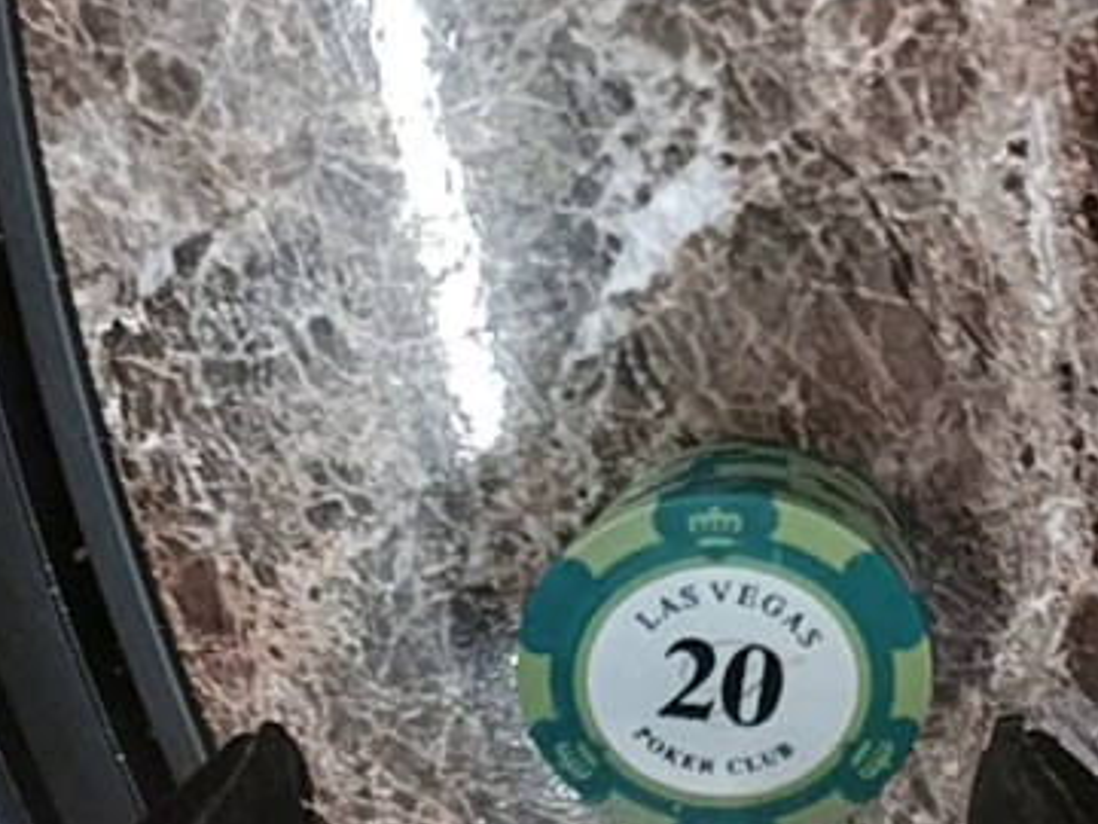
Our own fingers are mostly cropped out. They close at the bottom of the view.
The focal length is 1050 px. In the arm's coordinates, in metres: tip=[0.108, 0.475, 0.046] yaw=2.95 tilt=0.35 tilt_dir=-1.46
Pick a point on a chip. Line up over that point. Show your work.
Chip: at (721, 660)
Spot straight below the gripper: (641, 791)
Error right in the image: about 0.008 m
Error up in the image: about 0.016 m
Image right, in the arm's axes = (cos(yaw), sin(yaw)) = (cos(2.95), sin(2.95)) = (-0.982, 0.190)
Image up, in the arm's axes = (-sin(yaw), cos(yaw)) = (-0.190, -0.982)
Move = error right * image right + error up * image up = 0.008 * (-0.982, 0.190) + 0.016 * (-0.190, -0.982) = (-0.011, -0.014) m
Target = tip + move = (0.108, 0.475) + (-0.011, -0.014) = (0.097, 0.461) m
Length of the move = sqrt((-0.011)^2 + (-0.014)^2) = 0.018 m
Lined up before the move (within 0.02 m)? 0.018 < 0.02, so yes
